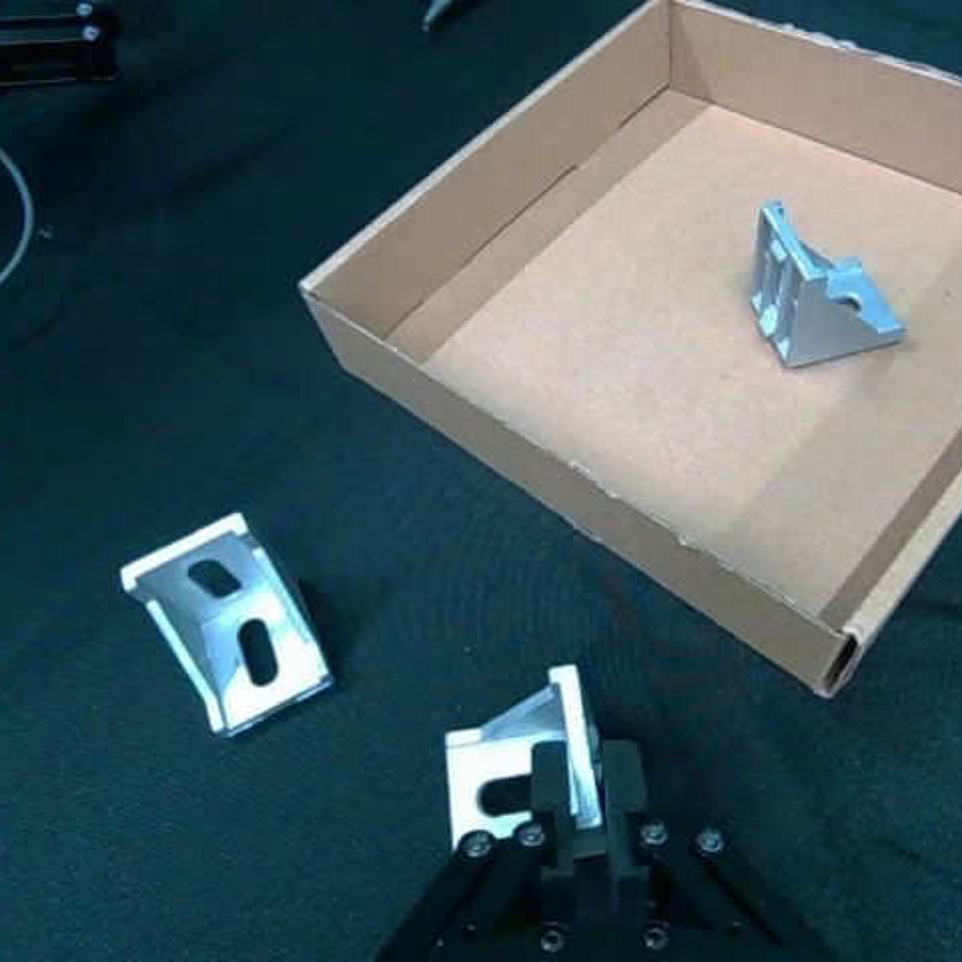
camera to the angle iron distance pls
Use centimetres. Number only.
23.1
is the angle iron thinner than 2 centimetres across
True or false?
false
how long is the angle iron actually, not in the image
Use centimetres. Number only.
5.4
